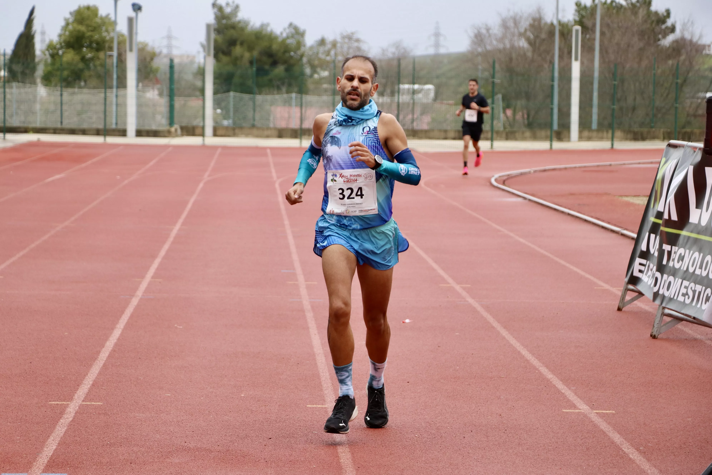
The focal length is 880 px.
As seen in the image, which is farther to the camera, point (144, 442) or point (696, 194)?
point (696, 194)

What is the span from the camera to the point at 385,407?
4.77 meters

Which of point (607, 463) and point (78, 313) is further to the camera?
point (78, 313)

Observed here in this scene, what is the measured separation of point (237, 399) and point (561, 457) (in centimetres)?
189

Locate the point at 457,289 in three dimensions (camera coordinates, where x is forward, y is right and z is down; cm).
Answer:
(857, 100, 50)

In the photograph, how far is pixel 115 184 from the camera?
57.5 ft

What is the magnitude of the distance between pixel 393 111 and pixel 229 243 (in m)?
26.6

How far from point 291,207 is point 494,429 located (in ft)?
33.4

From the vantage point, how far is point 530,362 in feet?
20.0

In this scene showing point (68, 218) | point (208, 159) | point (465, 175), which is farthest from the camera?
point (208, 159)

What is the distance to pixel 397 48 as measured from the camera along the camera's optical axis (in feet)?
237

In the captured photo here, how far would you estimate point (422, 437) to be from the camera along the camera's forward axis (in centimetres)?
457

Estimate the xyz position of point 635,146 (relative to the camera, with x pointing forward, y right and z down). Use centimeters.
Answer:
(3431, 1092, -356)

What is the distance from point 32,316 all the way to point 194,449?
10.8 feet

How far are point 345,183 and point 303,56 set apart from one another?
201 feet

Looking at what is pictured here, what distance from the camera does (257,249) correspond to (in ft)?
34.8

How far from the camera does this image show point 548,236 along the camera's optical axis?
39.5ft

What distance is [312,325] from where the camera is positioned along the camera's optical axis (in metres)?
6.98

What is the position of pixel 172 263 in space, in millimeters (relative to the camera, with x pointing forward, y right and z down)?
(9516, -1987, 280)

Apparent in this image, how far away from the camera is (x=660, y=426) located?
482 centimetres

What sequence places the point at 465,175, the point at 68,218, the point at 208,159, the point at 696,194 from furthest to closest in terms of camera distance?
1. the point at 208,159
2. the point at 465,175
3. the point at 68,218
4. the point at 696,194

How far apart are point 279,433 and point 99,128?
1281 inches

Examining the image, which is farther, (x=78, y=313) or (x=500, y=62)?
(x=500, y=62)
